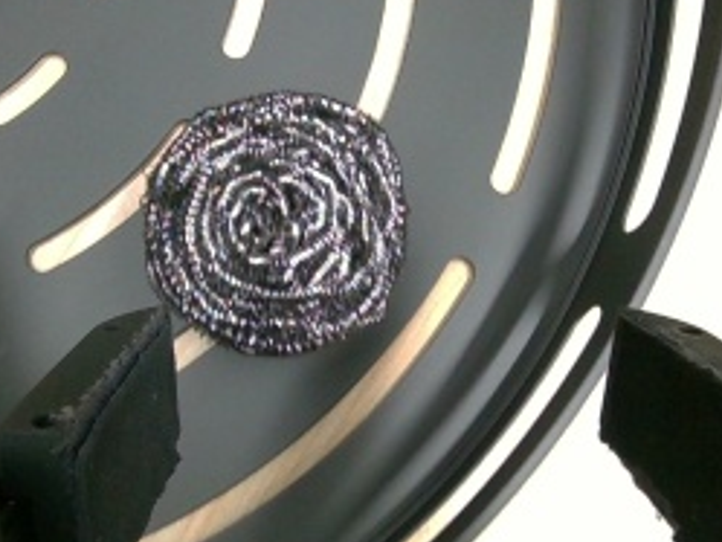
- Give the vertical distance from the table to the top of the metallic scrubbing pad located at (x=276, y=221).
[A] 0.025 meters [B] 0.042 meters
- B
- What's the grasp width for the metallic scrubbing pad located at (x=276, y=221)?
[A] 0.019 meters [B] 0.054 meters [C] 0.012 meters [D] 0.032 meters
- B
